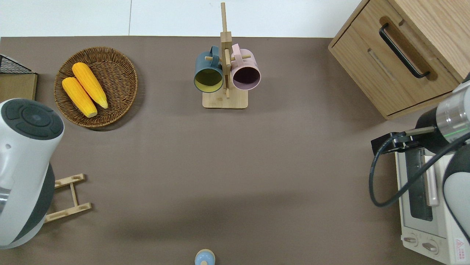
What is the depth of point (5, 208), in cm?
28.7
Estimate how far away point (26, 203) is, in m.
0.303
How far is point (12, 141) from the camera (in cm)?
29.9
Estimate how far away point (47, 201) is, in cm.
33.3
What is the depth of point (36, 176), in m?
0.319
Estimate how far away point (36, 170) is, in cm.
31.7
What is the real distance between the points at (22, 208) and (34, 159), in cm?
5.8
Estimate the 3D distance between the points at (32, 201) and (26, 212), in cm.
1.4
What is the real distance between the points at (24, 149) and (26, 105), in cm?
6.1
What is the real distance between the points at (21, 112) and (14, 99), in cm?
2.5
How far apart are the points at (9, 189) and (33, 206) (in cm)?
3.3
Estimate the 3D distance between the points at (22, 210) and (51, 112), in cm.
13.0
